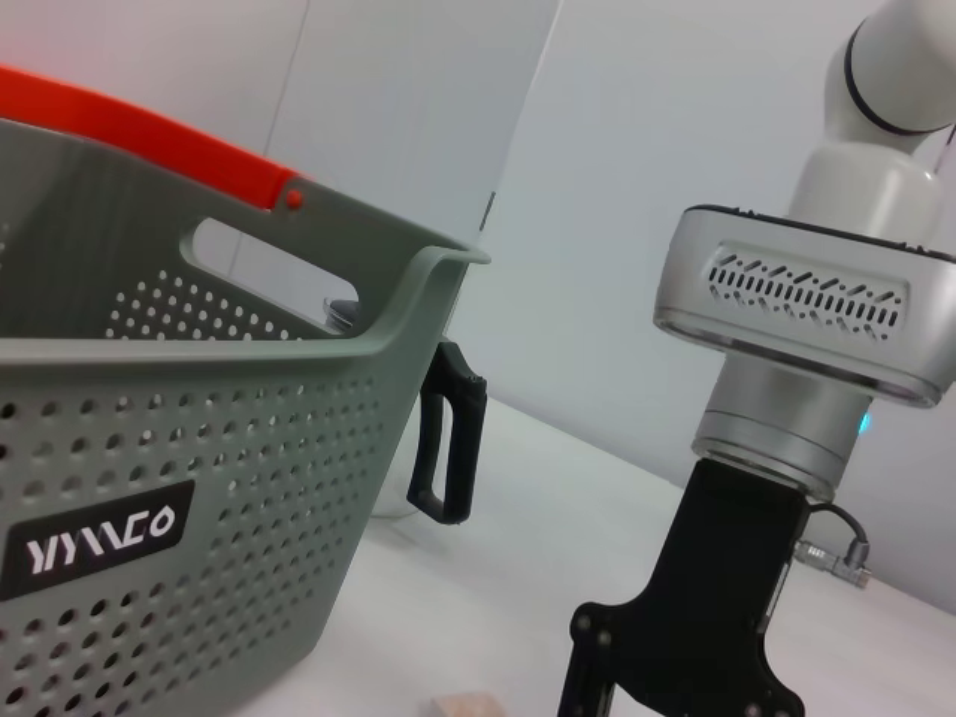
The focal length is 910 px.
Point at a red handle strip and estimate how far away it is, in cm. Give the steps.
Position in the image: (136, 126)
Edge pixels: (136, 155), (151, 111)
Apparent size = sqrt((151 - 136)^2 + (155 - 111)^2) = 46 px
Real size ≈ 2.3 cm
Depth = focal length * real size / apparent size = 910 * 2.3 / 46 = 45.5 cm
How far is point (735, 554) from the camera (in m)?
0.315
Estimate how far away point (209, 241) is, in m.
0.609
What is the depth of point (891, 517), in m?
0.840
